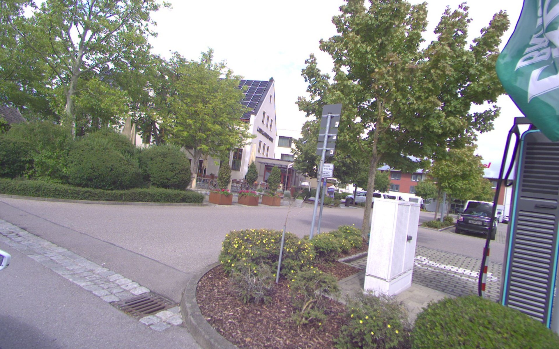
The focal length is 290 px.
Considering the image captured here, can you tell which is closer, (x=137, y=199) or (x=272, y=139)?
(x=137, y=199)

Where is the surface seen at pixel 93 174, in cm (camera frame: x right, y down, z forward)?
(-591, -23, 907)

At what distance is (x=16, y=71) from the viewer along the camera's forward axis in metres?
22.9

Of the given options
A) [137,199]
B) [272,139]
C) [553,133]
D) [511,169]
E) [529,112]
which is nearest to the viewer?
[553,133]

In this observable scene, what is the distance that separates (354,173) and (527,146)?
2002 centimetres

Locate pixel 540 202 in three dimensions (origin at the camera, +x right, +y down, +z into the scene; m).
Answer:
(2.80, 0.21, 3.10)

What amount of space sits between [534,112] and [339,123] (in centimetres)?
279

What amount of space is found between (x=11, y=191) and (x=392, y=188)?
245 ft

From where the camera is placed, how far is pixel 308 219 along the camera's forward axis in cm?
1234

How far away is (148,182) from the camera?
11.6 metres

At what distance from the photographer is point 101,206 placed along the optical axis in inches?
348

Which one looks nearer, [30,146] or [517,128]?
[517,128]

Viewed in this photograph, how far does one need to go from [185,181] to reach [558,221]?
11242mm

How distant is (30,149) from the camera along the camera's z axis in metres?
8.93

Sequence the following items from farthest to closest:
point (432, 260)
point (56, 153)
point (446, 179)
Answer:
point (446, 179), point (56, 153), point (432, 260)

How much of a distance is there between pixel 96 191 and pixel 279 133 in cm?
4249

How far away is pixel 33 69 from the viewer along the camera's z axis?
77.0 feet

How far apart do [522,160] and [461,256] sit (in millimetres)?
6148

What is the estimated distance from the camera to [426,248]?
8868 mm

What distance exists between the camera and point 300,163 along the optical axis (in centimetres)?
2386

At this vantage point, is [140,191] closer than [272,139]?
Yes

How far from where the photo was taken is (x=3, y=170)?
8.55 meters

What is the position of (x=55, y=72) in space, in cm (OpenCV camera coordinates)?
(-1207, -566, 1540)
